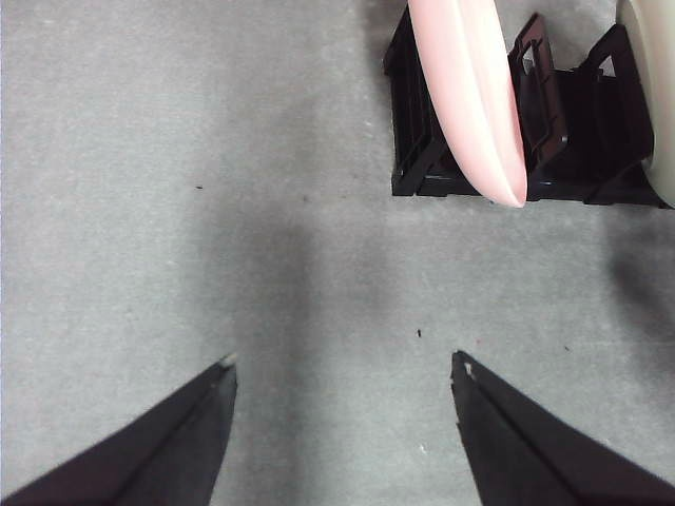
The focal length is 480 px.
gripper line to the pink plate at (469, 95), vertical (wrist cam) (centimetres) = 6.1 up
lateral gap from the fingertips to the pink plate at (469, 95) (centimetres) = 6.0 to the right
the pink plate at (469, 95) axial distance ahead of gripper (centimetres) = 14.2
